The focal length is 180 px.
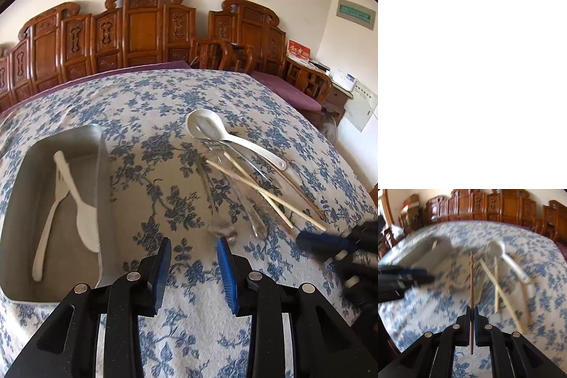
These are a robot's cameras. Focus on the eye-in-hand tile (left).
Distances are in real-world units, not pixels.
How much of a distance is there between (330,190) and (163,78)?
0.521 meters

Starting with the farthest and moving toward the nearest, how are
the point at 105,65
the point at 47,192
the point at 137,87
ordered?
the point at 105,65 > the point at 137,87 > the point at 47,192

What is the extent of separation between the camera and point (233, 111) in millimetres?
359

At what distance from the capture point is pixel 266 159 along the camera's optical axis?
0.876 ft

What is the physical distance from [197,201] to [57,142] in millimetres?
216

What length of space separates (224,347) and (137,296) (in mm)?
118

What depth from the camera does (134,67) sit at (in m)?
0.915

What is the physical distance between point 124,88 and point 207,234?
438 millimetres

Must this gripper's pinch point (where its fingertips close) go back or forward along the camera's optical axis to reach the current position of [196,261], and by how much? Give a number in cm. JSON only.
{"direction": "forward", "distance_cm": 3.6}

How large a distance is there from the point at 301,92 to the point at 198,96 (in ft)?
3.481

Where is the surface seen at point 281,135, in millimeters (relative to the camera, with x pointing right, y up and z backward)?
(188, 112, -323)

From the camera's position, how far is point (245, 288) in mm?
71

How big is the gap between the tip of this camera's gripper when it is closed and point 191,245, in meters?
0.048

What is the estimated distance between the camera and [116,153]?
248 millimetres

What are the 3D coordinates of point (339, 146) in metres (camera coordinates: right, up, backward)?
(1.487, 0.448, -1.275)

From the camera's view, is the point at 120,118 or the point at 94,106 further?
the point at 94,106

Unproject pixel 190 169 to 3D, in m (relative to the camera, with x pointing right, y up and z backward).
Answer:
(0.002, 0.026, -0.239)

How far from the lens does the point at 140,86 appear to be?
0.424 m

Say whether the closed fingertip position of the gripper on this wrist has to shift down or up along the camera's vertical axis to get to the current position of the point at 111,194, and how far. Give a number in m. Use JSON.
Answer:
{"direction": "up", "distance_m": 0.035}

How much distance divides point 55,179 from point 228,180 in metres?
0.250

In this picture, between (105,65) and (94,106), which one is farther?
(105,65)

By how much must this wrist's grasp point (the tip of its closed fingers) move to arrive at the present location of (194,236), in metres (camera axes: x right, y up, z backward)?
(0.002, -0.007, -0.053)

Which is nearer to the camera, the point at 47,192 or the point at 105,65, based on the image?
the point at 47,192

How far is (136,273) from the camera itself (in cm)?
7.9

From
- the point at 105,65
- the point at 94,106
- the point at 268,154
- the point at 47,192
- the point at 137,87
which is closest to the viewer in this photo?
the point at 47,192

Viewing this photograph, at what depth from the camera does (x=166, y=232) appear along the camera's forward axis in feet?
0.595

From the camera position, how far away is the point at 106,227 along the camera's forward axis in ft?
0.488
